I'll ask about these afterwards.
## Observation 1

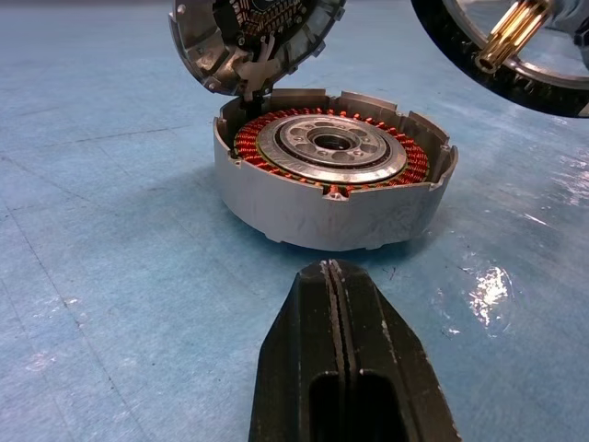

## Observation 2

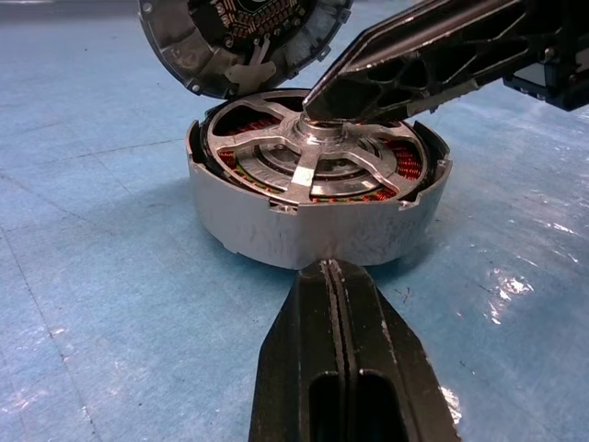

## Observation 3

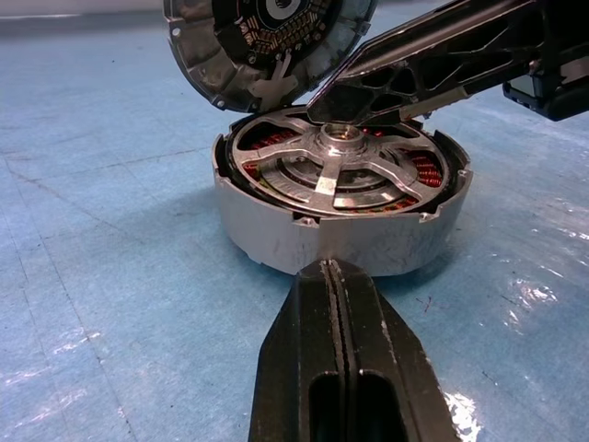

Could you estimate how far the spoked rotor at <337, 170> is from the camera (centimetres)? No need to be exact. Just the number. 12
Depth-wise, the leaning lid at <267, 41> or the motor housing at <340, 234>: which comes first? motor housing
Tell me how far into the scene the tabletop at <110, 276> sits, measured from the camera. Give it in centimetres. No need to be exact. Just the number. 13
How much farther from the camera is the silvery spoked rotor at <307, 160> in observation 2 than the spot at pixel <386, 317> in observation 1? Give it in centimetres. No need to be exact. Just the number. 4
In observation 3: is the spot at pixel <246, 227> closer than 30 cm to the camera yes
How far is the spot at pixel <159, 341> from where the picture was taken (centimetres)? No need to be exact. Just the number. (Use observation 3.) 11
